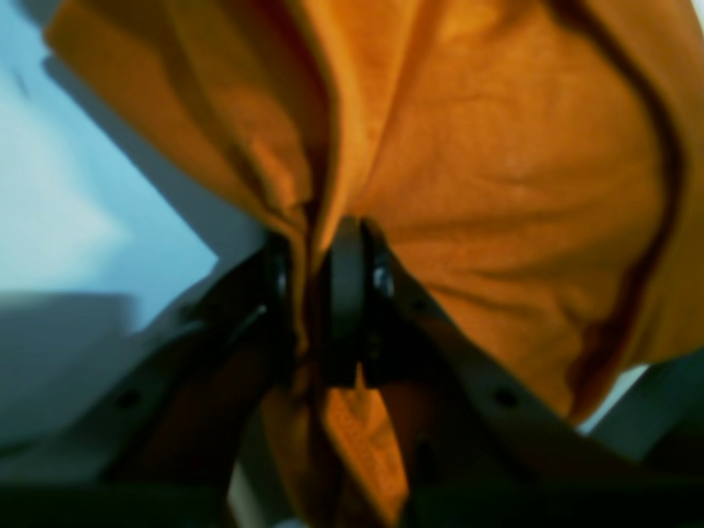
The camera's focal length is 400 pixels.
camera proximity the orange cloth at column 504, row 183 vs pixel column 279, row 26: pixel column 279, row 26
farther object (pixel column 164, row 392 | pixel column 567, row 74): pixel column 567, row 74
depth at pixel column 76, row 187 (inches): 3.5
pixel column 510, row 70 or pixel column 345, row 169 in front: pixel column 345, row 169
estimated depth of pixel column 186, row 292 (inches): 4.2
